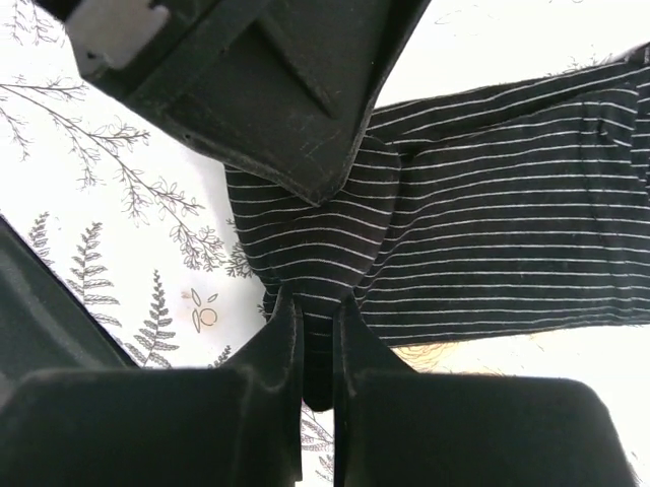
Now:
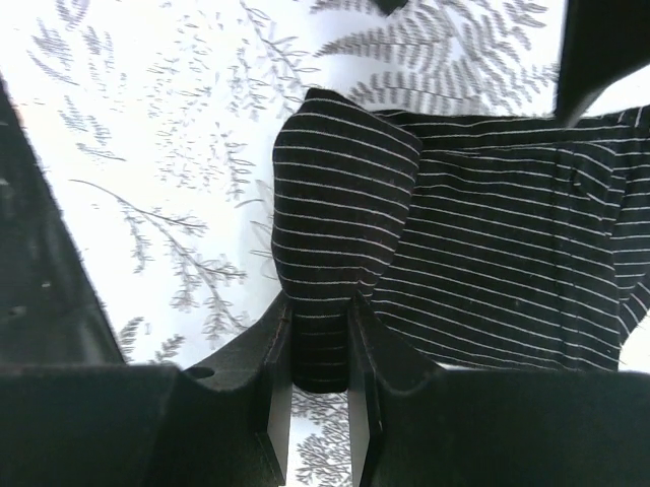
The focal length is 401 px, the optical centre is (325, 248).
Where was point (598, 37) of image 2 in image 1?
moved
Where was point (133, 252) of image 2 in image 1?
[10, 137]
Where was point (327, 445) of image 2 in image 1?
hidden
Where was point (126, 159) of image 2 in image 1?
out of view
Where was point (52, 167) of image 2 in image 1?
out of view
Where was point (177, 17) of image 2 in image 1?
out of view
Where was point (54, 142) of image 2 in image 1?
out of view
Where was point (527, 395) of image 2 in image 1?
on the gripper
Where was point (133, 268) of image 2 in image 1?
[17, 157]
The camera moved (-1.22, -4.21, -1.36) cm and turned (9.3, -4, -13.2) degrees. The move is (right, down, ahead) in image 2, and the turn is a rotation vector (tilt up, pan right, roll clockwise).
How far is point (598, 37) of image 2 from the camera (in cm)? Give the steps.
Match in image 1: it moved, so can't triangulate
Depth ≈ 6.3 cm
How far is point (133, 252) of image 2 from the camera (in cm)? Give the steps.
Match in image 1: (10, 137)
Lens distortion: small
Without the rotation = (10, 137) rotated by (-9.3, 4, 13.2) degrees = (88, 148)
Disparity in y = 148 - 252 = -104 px
Pixels from centre = 148 - 248 = -100 px
Depth = (focal length · move down - pixels from centre · move ahead) / disparity = (401 · (-4.21) - (-100) · (-1.36)) / (-104) = (-1688.21 - 136) / (-104) = -1824.21 / (-104) = 17.5 cm
